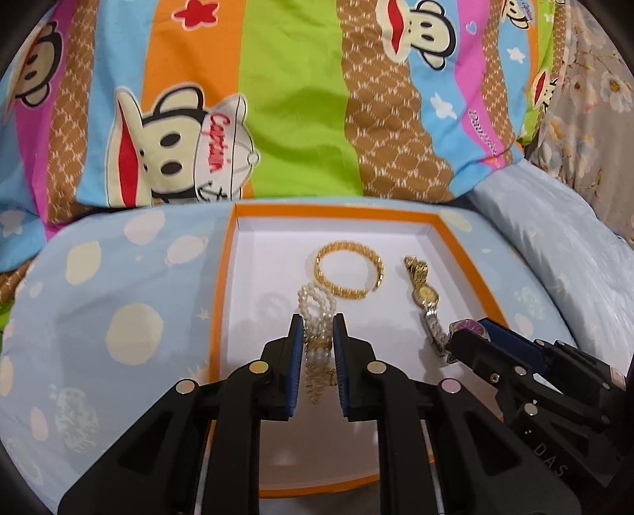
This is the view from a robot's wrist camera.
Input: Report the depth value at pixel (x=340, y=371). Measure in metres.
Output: 0.083 metres
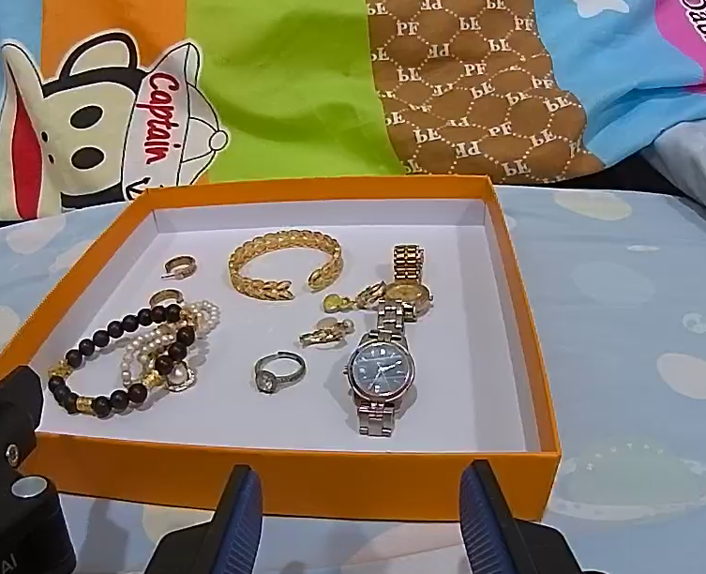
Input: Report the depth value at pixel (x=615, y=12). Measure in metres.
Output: 0.435 metres
